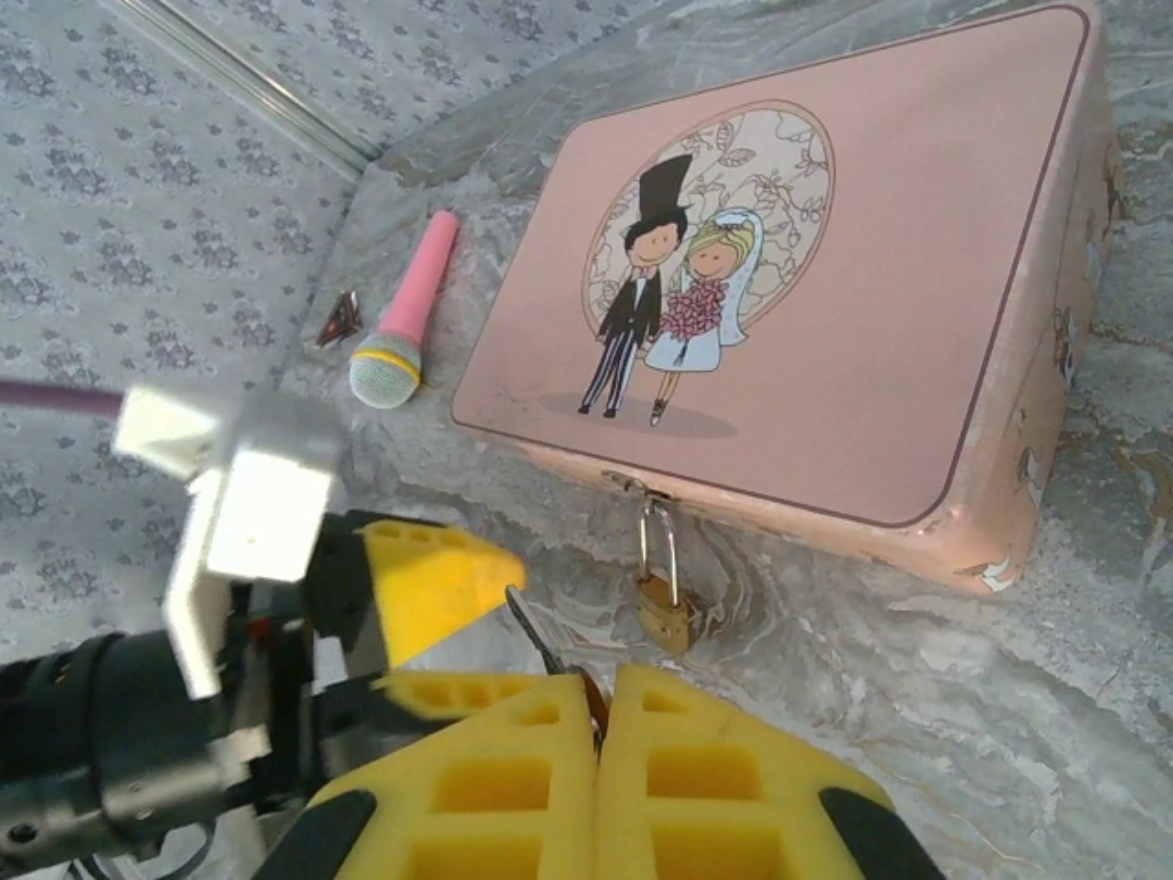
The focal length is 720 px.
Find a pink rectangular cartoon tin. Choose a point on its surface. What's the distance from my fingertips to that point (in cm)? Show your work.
Where the fingertips would meet: pixel (597, 712), depth: about 9.3 cm
Pink rectangular cartoon tin: pixel (796, 301), depth: about 24.4 cm
Ahead = object depth - fingertip depth = 24.4 - 9.3 = 15.1 cm
Right of the fingertips: about 7.0 cm
Down from the fingertips: about -8.3 cm
Total distance = sqrt(ahead^2 + right^2 + down^2) = sqrt(15.1^2 + 7.0^2 + (-8.3)^2) = 18.6 cm
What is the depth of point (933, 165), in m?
0.228
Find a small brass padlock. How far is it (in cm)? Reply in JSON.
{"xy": [662, 609], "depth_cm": 32.1}
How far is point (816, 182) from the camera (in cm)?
25.7
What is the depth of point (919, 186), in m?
0.229
